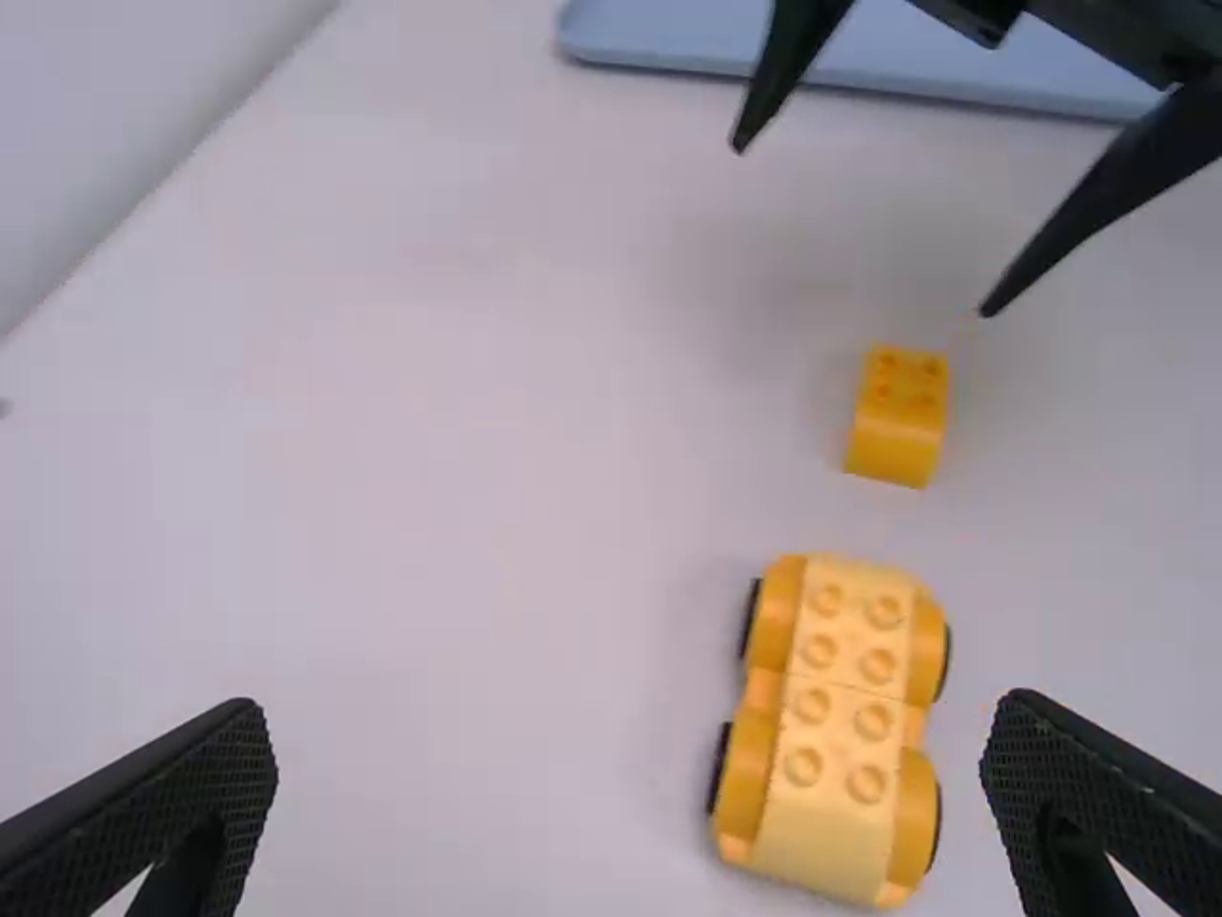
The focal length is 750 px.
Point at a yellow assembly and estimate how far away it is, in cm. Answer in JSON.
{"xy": [825, 801], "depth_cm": 18.4}
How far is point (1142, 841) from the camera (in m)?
0.067
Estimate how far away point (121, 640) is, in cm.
26.0
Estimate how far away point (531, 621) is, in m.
0.257
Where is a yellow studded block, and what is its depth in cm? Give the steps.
Pixel: (898, 434)
Edges: (888, 480), (913, 352)
Apparent span = √((913 - 888)² + (480 - 352)²) = 130 px
Physical span ≈ 5.1 cm
Depth = focal length · physical span / apparent span = 750 · 5.1 / 130 = 29.4 cm
